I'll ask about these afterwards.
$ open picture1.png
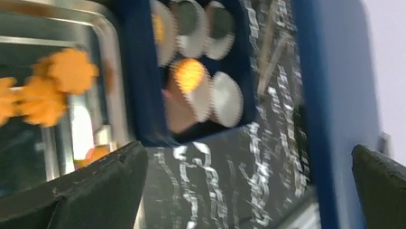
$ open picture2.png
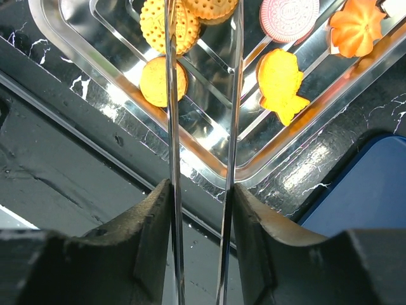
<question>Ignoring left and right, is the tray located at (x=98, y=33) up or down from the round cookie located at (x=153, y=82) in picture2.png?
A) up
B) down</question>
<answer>A)</answer>
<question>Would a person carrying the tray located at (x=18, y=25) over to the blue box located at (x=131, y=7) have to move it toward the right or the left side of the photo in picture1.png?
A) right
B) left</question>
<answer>A)</answer>
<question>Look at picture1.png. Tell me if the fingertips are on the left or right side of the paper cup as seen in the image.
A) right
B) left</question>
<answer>A)</answer>
